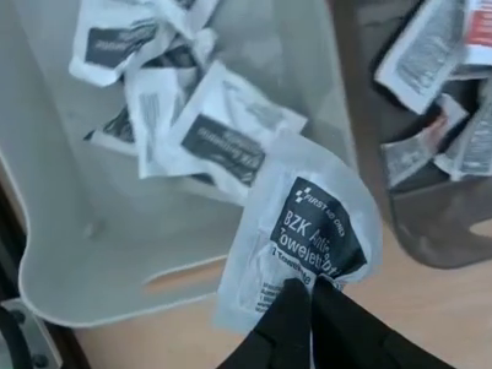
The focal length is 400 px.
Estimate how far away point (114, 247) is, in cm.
22.6
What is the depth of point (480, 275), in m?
0.250
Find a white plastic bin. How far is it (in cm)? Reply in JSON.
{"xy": [122, 231], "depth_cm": 22.8}
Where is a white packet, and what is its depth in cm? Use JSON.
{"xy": [425, 55], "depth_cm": 19.2}
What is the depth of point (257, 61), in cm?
20.4
